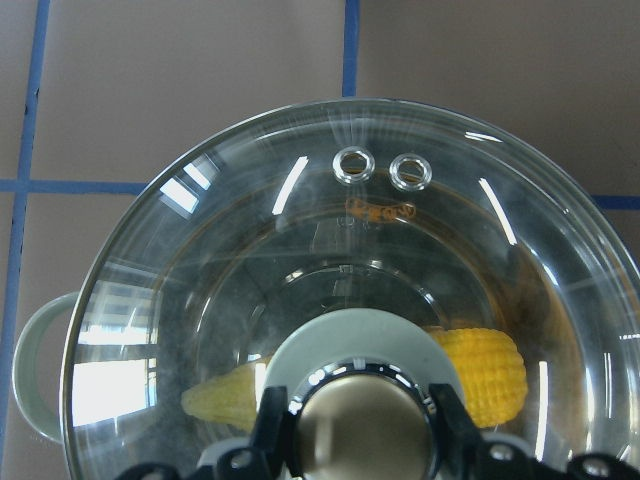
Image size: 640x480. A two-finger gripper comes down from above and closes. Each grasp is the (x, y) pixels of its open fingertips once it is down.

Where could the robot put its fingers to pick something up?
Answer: [[40, 292], [103, 443]]

